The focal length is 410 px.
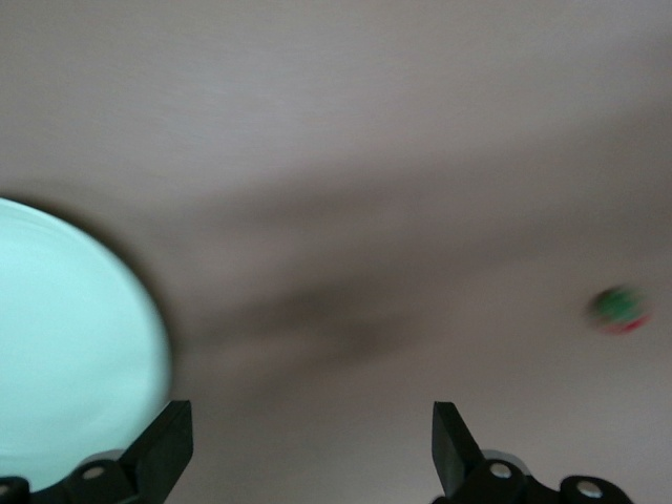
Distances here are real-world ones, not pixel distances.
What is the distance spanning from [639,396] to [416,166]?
287 mm

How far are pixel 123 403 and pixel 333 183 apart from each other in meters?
0.205

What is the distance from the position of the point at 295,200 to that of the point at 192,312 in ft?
0.342

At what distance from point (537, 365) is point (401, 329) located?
12.1 cm

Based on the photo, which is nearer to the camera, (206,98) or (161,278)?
(206,98)

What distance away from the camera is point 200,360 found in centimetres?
28.7

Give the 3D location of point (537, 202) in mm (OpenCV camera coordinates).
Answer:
(143, -39, 292)

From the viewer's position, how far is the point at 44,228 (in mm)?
239

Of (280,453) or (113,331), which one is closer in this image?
(113,331)

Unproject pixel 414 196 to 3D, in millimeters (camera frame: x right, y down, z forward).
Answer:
(51, -41, 279)

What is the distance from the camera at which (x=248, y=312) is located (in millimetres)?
283

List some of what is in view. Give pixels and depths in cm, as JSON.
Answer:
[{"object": "plate", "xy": [63, 348], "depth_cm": 26.4}, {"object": "mid-table strawberry", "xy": [618, 307], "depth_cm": 32.4}]

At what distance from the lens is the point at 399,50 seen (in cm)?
25.5

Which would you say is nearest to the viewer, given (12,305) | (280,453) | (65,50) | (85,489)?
(85,489)

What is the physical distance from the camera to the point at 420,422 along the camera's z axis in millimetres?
325

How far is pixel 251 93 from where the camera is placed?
9.83 inches

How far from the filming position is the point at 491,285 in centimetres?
30.4

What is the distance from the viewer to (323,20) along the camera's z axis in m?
0.245
